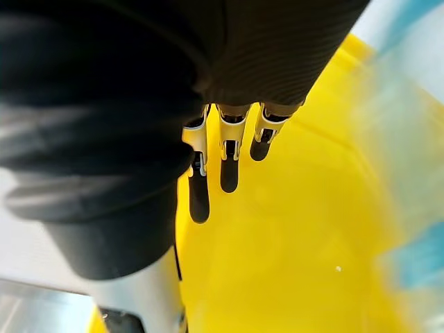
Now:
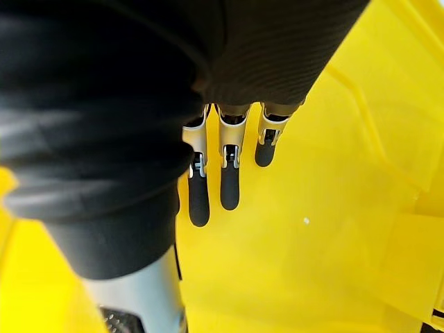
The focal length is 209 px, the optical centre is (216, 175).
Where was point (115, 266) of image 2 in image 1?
on the gripper
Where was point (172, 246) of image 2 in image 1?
on the gripper
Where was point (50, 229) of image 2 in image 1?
on the gripper
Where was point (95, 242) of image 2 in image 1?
on the gripper
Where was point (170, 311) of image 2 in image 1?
on the gripper
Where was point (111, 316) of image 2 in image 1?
on the gripper
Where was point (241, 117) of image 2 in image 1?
on the gripper
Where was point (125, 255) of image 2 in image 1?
on the gripper
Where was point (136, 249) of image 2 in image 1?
on the gripper
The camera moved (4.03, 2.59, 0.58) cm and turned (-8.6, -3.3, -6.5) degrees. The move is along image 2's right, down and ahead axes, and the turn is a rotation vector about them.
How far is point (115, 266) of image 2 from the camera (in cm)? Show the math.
Same point in image 1: it moves with the camera, so can't triangulate
Estimated depth: about 6.1 cm
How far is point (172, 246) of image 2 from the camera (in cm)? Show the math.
Same point in image 1: it moves with the camera, so can't triangulate
Estimated depth: about 7.3 cm
